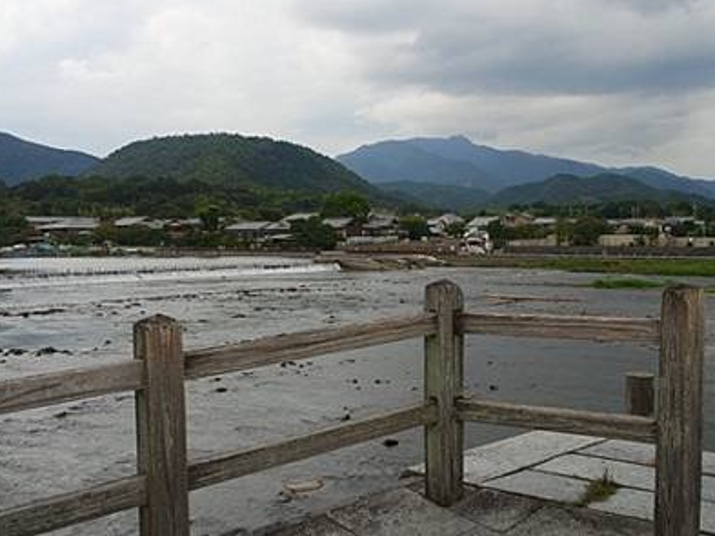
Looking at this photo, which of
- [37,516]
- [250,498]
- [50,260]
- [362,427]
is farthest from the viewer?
[50,260]

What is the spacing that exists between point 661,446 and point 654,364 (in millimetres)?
11025

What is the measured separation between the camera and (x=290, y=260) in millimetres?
76046

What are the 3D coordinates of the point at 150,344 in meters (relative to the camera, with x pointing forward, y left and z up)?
(3.03, 0.88, -0.33)

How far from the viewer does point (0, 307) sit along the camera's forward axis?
101 ft

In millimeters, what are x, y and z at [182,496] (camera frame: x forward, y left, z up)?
(3155, 768, -1019)

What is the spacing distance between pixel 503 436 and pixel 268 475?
110 inches

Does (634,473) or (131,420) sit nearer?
(634,473)

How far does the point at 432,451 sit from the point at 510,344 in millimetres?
13799

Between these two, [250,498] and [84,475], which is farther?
[84,475]

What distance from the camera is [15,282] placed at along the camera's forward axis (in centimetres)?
4664

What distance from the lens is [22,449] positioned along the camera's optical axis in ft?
28.1

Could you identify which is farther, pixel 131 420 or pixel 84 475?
pixel 131 420

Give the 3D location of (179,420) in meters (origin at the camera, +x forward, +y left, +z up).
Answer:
(3.11, 0.77, -0.67)

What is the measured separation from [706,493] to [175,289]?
127ft

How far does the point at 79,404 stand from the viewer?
443 inches

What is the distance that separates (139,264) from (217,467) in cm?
6716

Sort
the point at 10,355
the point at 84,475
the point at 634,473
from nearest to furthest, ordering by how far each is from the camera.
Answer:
the point at 634,473 → the point at 84,475 → the point at 10,355

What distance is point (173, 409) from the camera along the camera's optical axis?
3091 millimetres

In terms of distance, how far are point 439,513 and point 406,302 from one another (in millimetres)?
28131

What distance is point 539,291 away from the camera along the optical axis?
3581cm

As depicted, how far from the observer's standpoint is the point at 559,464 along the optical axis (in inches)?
199

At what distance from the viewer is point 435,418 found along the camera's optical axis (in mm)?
4066
